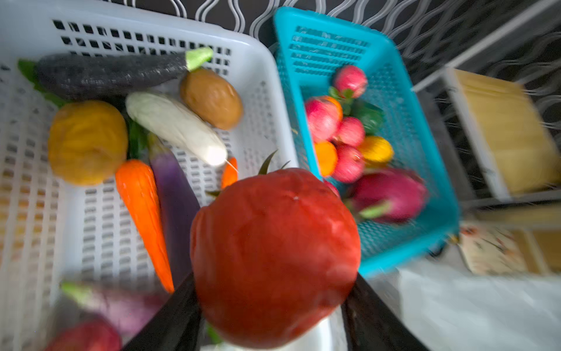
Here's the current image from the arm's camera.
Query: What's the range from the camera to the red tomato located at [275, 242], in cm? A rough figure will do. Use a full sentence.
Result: The red tomato located at [275, 242] is at a depth of 7 cm.
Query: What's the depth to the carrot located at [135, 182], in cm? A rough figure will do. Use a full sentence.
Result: From the viewpoint of this photo, the carrot located at [135, 182] is 21 cm away.
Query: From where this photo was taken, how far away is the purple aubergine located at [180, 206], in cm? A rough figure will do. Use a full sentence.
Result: The purple aubergine located at [180, 206] has a depth from the camera of 21 cm.
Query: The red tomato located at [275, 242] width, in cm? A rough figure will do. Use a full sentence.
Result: Edge to edge, the red tomato located at [275, 242] spans 6 cm.
